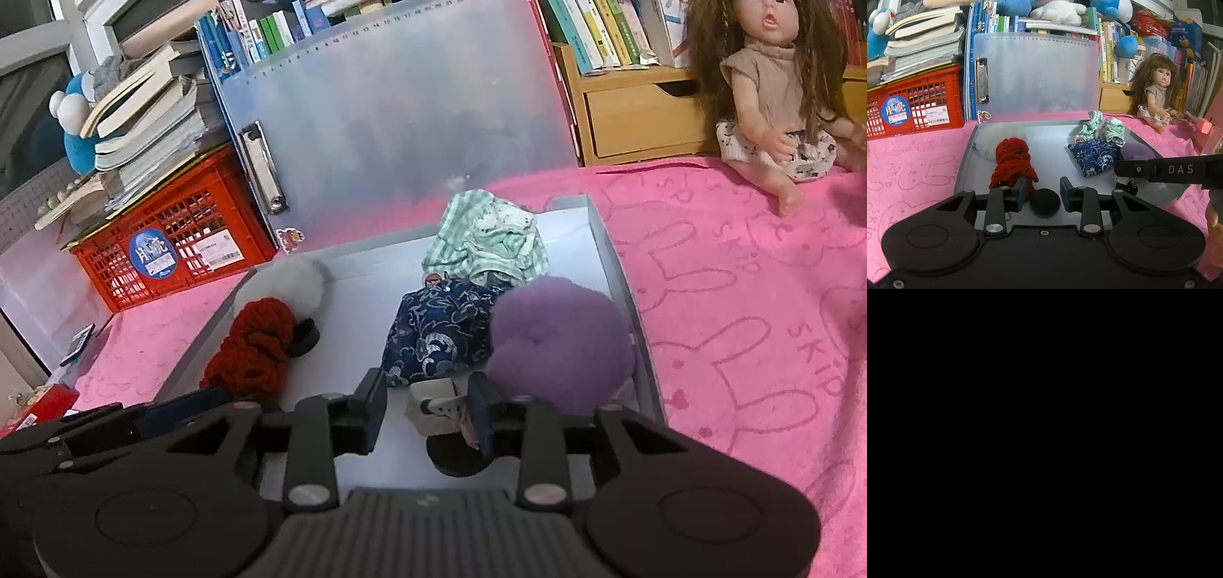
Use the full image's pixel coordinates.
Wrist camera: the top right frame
Q1. width of the black disc @ <1045, 206>?
A1. ~1.3 inches

Q2. distance camera the black disc @ <1045, 206>
A2. ~6.7 inches

Q3. Of the red crate @ <915, 104> and the blue floral pouch @ <1091, 155>, which lies nearer to the camera?
A3. The blue floral pouch

